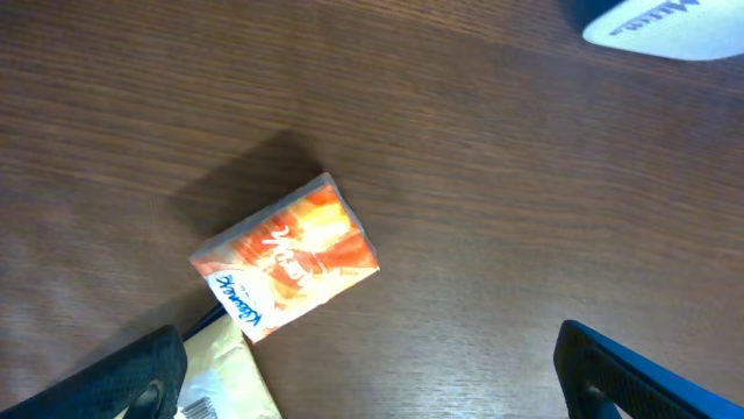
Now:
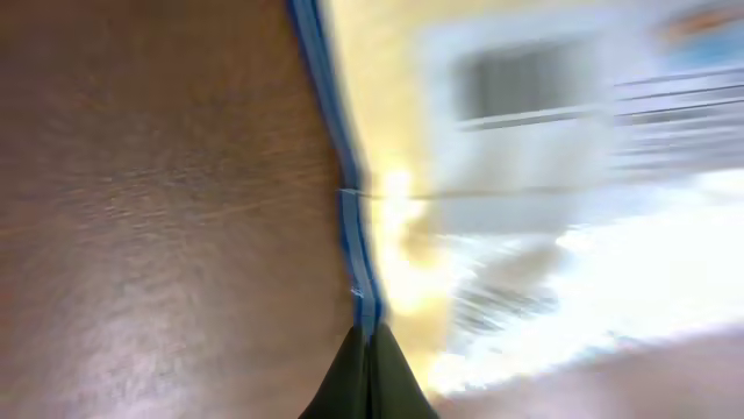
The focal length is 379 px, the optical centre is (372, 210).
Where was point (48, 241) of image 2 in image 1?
[384, 326]
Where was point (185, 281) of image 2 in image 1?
[433, 366]
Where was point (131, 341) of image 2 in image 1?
[385, 391]
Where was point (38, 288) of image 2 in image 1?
[362, 347]
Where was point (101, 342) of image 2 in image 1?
[369, 387]
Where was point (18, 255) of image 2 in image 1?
[365, 328]
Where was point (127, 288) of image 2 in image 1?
[403, 361]
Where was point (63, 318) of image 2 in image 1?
[361, 367]
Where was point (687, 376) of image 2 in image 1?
out of view
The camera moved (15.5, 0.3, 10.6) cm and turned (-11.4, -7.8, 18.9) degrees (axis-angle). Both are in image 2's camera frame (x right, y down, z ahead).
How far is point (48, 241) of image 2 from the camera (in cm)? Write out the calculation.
Match in image 1: (384, 326)
Lens distortion: small
Corrected for the turn = (384, 326) rotated by (11.4, 7.8, -18.9) degrees = (458, 232)
Disparity in x = 458 - 48 = 410 px
Pixels from centre = 458 - 372 = 86 px
Depth = (focal length · move right - pixels from centre · move ahead) / disparity = (379 · 15.5 - 86 · 10.6) / 410 = (5874.5 - 911.6) / 410 = 4962.9 / 410 = 12.1 cm
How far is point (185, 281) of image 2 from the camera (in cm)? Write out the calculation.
Match in image 1: (433, 366)
Lens distortion: small
Corrected for the turn = (433, 366) rotated by (11.4, 7.8, -18.9) degrees = (517, 253)
Disparity in x = 517 - 185 = 332 px
Pixels from centre = 517 - 372 = 145 px
Depth = (focal length · move right - pixels from centre · move ahead) / disparity = (379 · 15.5 - 145 · 10.6) / 332 = (5874.5 - 1537) / 332 = 4337.5 / 332 = 13.1 cm
